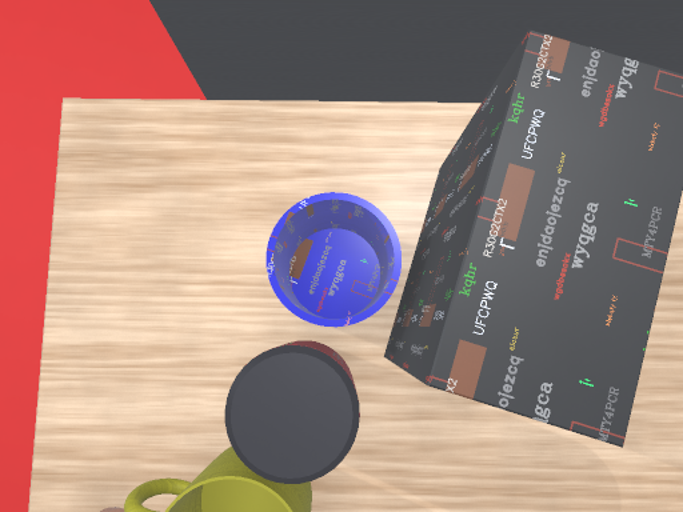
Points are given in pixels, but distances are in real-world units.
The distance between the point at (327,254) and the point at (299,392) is 13.9 cm.
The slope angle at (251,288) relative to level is 0 degrees.
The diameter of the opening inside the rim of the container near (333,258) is 7.2 cm.
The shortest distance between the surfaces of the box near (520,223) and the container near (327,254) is 1.3 cm.
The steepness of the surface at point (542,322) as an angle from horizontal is 0 degrees.
